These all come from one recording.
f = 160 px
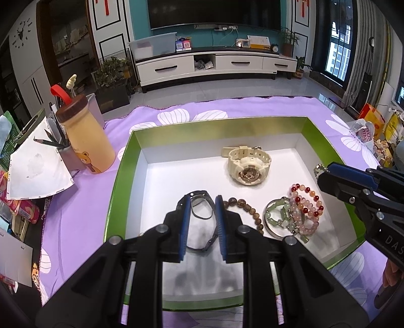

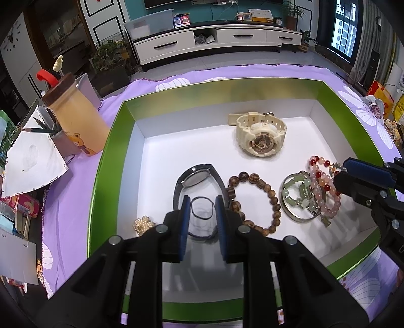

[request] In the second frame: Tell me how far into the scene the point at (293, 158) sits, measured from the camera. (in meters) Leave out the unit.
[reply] 0.173
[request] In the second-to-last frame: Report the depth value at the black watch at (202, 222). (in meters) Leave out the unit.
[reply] 0.183
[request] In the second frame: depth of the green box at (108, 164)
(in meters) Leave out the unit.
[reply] 0.124
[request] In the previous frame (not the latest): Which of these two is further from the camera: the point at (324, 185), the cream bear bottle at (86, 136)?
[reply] cream bear bottle at (86, 136)
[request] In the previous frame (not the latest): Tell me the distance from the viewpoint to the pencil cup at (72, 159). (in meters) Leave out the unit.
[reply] 0.223
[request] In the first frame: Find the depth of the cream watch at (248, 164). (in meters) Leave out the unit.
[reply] 0.190
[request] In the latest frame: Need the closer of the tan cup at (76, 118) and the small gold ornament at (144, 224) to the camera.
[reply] small gold ornament
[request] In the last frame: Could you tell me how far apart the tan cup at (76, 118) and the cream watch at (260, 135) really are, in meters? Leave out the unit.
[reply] 0.252
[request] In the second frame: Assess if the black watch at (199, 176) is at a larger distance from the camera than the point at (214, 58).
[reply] no
